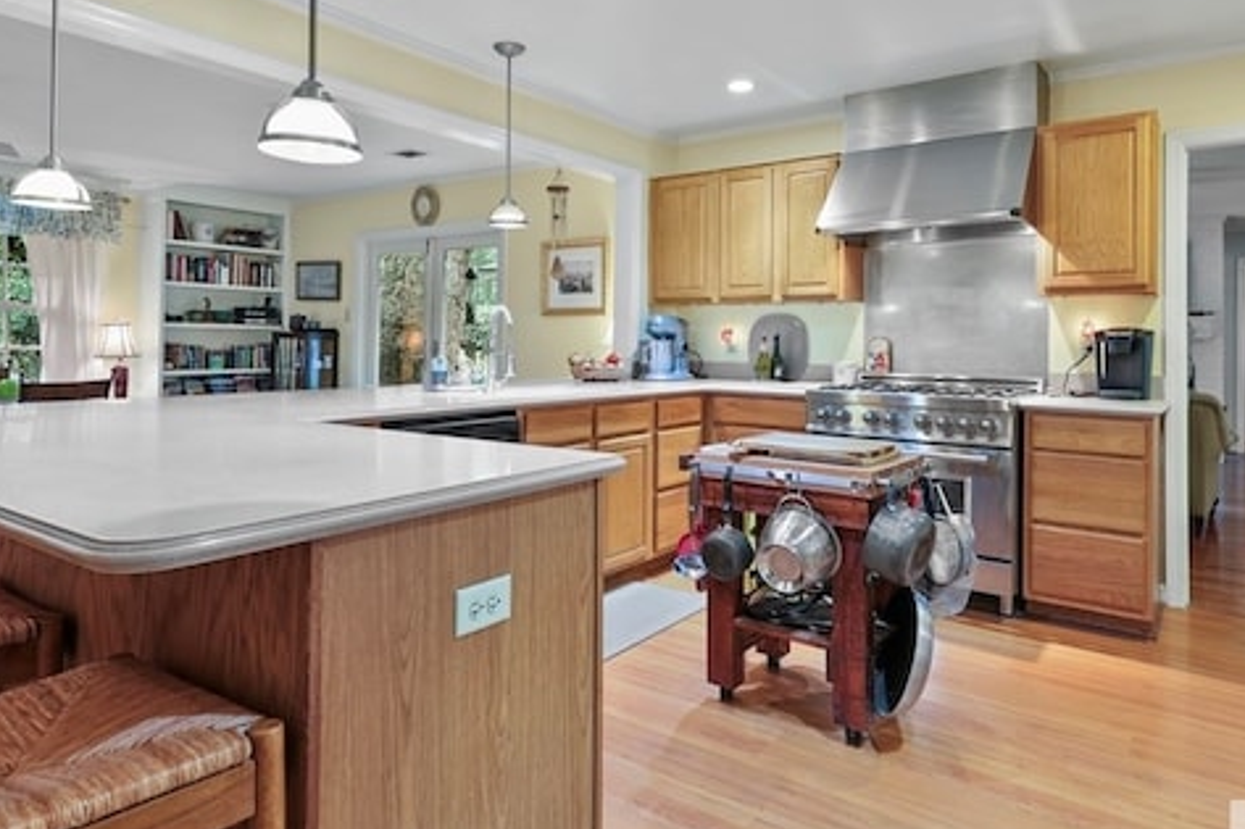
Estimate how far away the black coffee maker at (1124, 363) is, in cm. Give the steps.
Endpoints: (1123, 328), (1123, 398)
Real size ≈ 29.8 cm
Apparent size = 398 - 328 = 70 px
Focal length ≈ 810 px
Depth = focal length * real size / apparent size = 810 * 29.8 / 70 = 344.8 cm
